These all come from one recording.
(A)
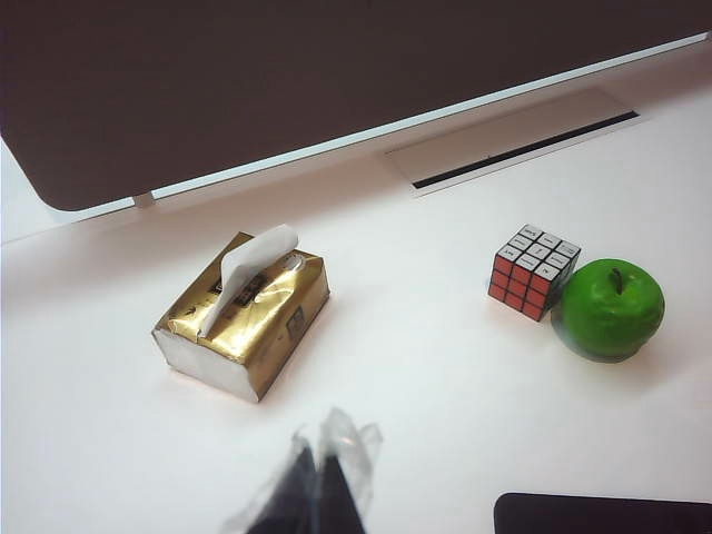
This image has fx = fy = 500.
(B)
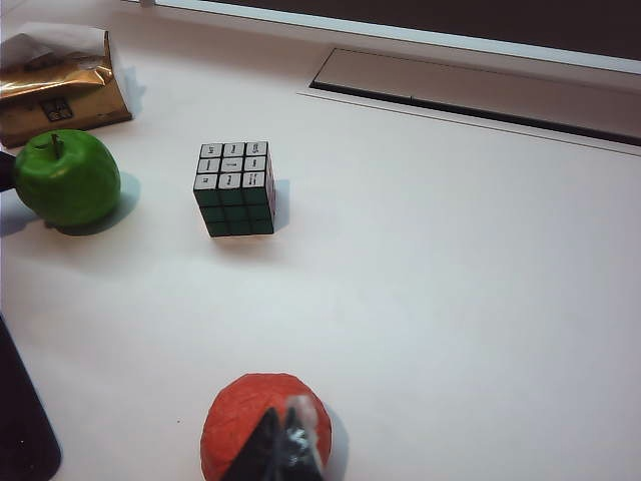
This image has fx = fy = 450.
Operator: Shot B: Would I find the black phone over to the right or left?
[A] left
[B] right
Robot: A
